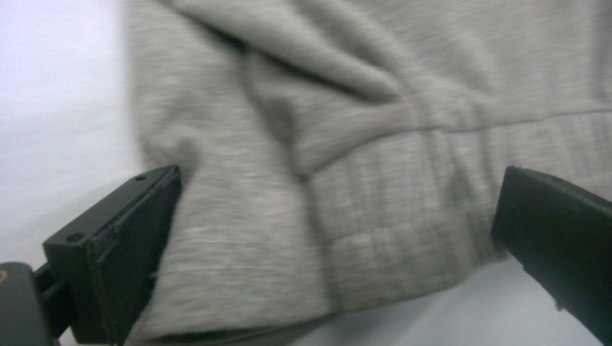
Not the pixel distance, the real one: how far is pixel column 438, row 232 from pixel column 147, row 157? Reply in plain English.

Roughly 9.3 cm.

If I'm looking through this camera, how far away is pixel column 438, row 211? Reply in plain English.

It's about 11.1 cm away.

Camera distance of pixel column 147, row 157? Reply in plain English.

Roughly 8.9 cm.

